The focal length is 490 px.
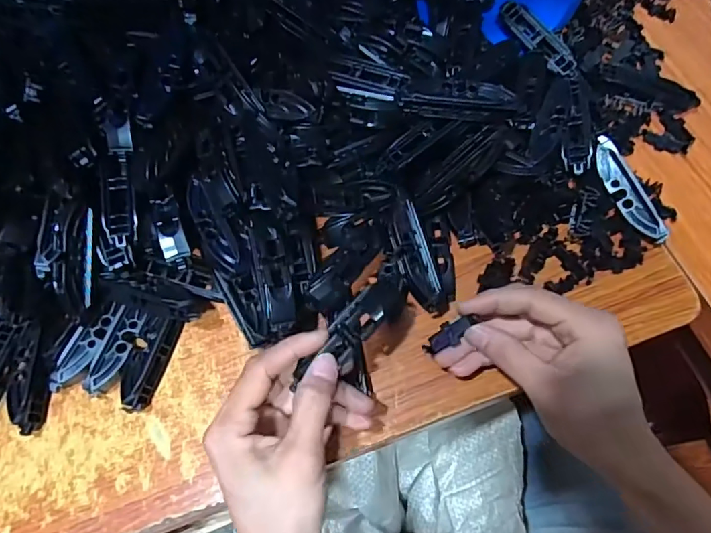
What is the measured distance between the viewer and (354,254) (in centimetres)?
31.4

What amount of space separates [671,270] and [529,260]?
0.313 feet

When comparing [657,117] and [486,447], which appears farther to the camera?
[486,447]

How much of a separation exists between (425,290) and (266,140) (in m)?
0.135

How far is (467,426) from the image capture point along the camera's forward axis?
47.1cm

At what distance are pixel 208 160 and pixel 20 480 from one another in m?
0.228

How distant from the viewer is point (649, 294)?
32.7 centimetres

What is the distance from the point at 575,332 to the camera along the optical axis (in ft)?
0.843

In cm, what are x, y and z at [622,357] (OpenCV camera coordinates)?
(13.7, 4.7, 25.3)

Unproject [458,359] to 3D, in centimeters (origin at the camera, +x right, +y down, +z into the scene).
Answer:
(6.2, 5.6, 29.5)

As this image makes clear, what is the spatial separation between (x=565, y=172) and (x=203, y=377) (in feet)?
0.934

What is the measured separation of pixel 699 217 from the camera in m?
0.350

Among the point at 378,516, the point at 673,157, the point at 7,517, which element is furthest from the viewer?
the point at 378,516

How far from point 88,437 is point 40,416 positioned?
0.034m

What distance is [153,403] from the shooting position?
31.6 cm

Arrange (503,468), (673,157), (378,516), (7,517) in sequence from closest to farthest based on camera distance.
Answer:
1. (7,517)
2. (673,157)
3. (503,468)
4. (378,516)

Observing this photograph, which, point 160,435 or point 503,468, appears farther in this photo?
point 503,468

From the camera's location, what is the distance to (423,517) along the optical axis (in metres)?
0.524

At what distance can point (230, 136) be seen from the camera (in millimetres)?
330

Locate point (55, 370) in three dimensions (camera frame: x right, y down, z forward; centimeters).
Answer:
(-19.1, 6.6, 31.4)

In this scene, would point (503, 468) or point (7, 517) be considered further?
point (503, 468)

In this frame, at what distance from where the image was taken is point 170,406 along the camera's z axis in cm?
31.6

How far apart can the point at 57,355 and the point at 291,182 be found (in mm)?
188
